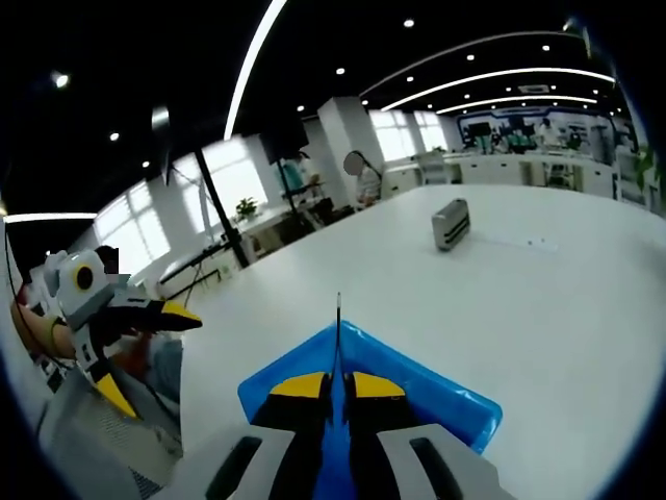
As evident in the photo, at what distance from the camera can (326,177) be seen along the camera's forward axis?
14.038 ft

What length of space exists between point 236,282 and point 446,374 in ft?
1.859

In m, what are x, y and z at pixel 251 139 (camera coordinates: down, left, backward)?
(-2.494, 1.653, -3.567)

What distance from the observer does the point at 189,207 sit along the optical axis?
3.294 meters

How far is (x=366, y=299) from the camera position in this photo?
0.318 meters

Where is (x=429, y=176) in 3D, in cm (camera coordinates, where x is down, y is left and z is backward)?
(-115.7, -120.4, -248.8)

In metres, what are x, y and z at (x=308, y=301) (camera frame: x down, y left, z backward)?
(0.059, 0.046, -0.366)

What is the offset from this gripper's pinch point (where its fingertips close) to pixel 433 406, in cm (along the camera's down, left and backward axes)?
(3.6, -6.4, 0.5)

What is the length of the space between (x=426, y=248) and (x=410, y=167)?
2851 mm

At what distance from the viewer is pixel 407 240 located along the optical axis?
466 millimetres

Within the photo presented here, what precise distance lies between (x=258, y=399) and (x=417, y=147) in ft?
20.078

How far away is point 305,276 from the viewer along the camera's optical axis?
1.525ft

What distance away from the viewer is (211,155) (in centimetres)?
328.5

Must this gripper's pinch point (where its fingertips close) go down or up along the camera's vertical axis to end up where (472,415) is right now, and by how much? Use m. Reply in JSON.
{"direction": "down", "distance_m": 0.026}

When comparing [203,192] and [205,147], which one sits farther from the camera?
[205,147]

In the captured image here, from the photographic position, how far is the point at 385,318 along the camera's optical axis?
0.266 m

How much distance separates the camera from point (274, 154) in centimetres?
164.4

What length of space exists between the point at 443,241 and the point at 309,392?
0.352m

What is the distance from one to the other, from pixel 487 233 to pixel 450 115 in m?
7.542

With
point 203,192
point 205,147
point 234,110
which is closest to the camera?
point 203,192

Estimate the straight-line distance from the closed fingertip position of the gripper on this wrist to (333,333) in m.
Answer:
0.075

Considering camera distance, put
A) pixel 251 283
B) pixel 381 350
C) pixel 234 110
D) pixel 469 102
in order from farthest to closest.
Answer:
pixel 469 102
pixel 234 110
pixel 251 283
pixel 381 350

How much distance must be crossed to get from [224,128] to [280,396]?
4.433 m

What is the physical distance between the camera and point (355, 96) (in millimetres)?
3214

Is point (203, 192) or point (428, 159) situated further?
point (428, 159)

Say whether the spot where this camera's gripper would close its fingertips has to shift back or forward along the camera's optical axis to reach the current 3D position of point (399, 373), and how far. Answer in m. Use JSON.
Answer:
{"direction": "forward", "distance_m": 0.020}

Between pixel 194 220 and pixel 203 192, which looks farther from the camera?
pixel 194 220
